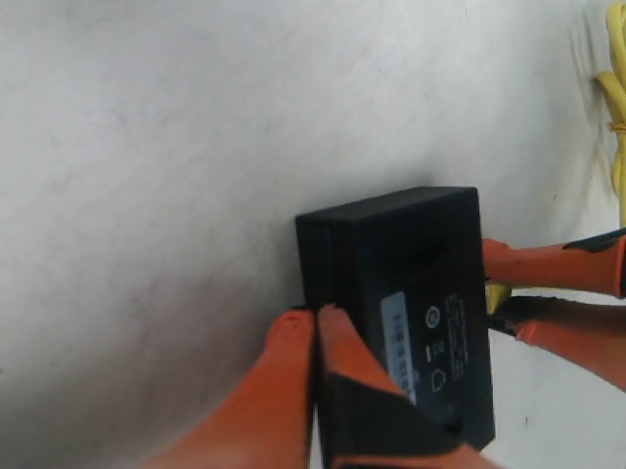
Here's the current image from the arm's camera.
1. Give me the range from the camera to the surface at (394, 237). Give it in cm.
12
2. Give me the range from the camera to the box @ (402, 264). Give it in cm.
12
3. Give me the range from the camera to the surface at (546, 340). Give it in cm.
16
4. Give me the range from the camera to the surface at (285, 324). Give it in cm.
10
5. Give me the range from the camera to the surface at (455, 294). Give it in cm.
14
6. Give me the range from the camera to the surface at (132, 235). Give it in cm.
10
